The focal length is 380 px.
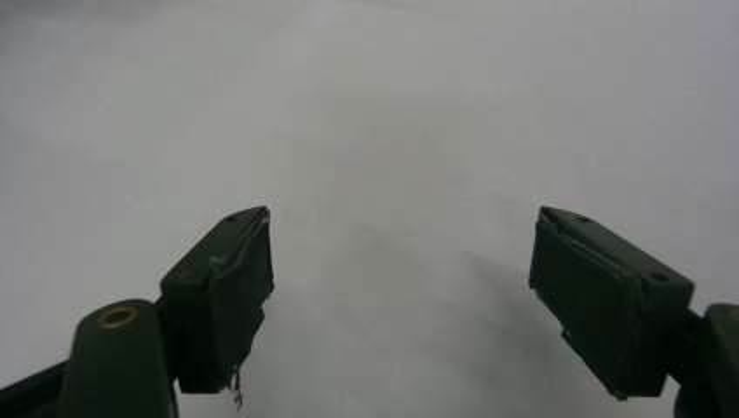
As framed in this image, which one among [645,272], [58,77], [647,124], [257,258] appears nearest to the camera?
[645,272]

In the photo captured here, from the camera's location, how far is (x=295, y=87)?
0.165m

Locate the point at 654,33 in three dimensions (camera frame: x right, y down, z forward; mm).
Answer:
(122, -74, 160)

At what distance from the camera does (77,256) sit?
0.136m

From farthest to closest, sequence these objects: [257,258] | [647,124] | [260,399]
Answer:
[647,124]
[260,399]
[257,258]

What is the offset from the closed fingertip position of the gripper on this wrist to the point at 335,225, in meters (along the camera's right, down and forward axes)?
(-0.020, -0.001, 0.020)

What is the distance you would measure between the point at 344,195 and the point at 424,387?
68 millimetres

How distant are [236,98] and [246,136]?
0.023m

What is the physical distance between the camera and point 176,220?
0.139m

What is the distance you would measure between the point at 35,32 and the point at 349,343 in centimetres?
23.3

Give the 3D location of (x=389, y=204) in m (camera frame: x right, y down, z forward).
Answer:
(0.007, -0.001, 0.134)

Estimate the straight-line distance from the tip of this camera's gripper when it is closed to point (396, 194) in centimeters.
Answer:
2.6

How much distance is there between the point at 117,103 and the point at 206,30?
5.6 cm

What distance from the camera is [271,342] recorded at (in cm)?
11.6

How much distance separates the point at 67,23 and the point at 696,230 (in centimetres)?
29.8

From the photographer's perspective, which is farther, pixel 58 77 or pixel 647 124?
pixel 58 77

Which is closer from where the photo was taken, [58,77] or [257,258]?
[257,258]

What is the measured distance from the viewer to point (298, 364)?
0.113m

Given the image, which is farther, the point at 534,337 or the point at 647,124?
the point at 647,124

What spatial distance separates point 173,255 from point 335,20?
5.14 inches

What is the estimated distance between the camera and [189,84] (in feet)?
0.564

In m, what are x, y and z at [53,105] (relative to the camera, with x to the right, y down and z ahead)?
(-0.145, -0.047, 0.173)

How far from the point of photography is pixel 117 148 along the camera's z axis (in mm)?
157

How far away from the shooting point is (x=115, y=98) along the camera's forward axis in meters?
0.171

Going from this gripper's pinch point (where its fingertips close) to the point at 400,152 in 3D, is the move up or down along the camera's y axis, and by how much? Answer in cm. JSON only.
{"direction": "up", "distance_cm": 2.8}

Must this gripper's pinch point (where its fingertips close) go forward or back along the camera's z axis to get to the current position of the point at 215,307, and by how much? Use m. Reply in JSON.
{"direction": "back", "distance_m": 0.048}

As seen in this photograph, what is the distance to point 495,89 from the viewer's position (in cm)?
15.4
